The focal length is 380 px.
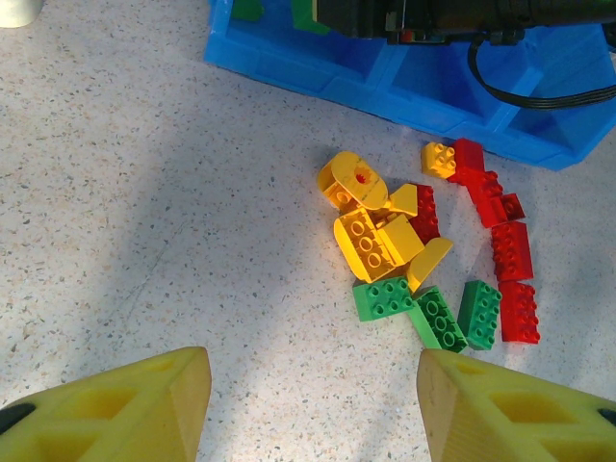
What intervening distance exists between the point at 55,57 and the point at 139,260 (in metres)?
0.17

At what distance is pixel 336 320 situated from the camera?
0.33 m

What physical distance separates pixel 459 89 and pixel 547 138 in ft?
0.50

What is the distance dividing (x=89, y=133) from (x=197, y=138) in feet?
0.27

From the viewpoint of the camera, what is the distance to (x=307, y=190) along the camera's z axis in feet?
1.15

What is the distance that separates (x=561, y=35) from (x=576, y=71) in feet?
0.20

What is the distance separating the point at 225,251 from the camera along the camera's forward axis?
30.3 centimetres

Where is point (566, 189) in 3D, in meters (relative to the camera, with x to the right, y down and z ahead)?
(0.371, -0.059, 0.532)

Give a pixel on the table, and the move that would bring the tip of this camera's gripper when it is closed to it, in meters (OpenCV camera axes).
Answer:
[143,192], offset (-0.128, -0.063, 0.196)

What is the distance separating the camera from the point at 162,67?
12.80 inches

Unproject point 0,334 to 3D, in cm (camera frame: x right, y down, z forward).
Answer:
(-19.1, 6.4, 23.0)

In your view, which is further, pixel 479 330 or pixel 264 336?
pixel 479 330

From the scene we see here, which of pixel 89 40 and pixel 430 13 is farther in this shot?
pixel 89 40

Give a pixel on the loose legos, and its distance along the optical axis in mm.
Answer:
(423,250), 350 mm

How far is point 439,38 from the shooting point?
235 millimetres

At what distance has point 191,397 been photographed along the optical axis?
0.08 meters

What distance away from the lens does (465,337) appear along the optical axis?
0.36m

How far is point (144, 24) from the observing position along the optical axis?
1.083ft
